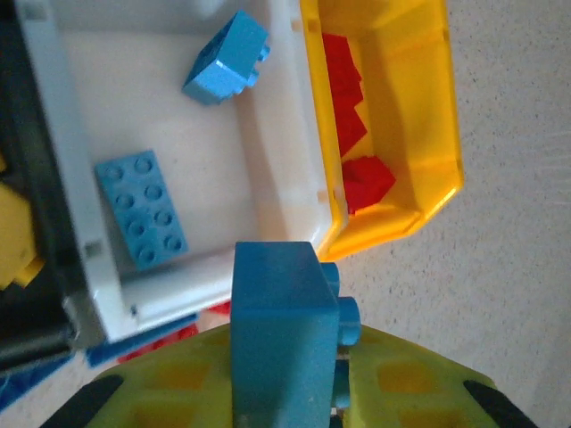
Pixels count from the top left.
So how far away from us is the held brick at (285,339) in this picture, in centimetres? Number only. 6.4
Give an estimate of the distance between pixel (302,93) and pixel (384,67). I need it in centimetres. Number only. 12.6
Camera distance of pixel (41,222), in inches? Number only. 5.0
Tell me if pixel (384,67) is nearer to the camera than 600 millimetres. Yep
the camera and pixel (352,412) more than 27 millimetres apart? Yep
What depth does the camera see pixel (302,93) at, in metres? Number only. 0.181
